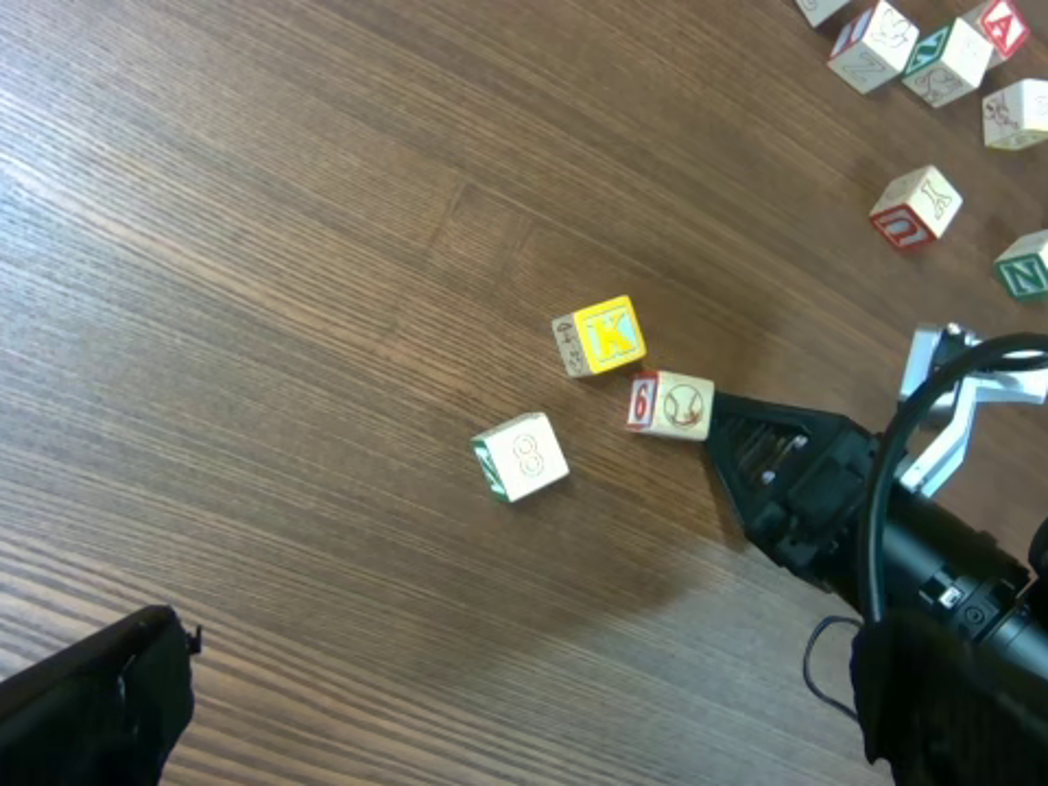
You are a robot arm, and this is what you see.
To put the pale cube near (518,448) where the baseball cube near (915,208) is, should it go right or left in the photo?
Right

Against the yellow cube near (601,341), is the baseball cube near (915,208) positioned right or left in this shot?
Right

On the screen, to get to the pale cube near (518,448), which vertical direction does the baseball cube near (915,208) need to take?
Down

